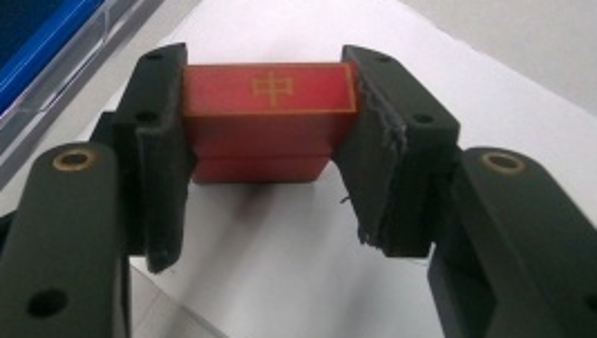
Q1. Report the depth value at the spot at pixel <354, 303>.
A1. 120 millimetres, roughly.

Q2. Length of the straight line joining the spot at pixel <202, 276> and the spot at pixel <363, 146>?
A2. That's roughly 50 millimetres.

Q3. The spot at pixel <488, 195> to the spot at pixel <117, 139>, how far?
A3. Roughly 58 millimetres in a straight line.

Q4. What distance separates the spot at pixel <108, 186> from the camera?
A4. 68 millimetres, roughly.

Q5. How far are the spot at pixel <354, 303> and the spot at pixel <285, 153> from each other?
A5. Just about 41 millimetres.

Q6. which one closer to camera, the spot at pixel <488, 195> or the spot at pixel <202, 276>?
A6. Closer: the spot at pixel <488, 195>

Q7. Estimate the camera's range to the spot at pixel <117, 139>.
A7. It's about 78 millimetres away.

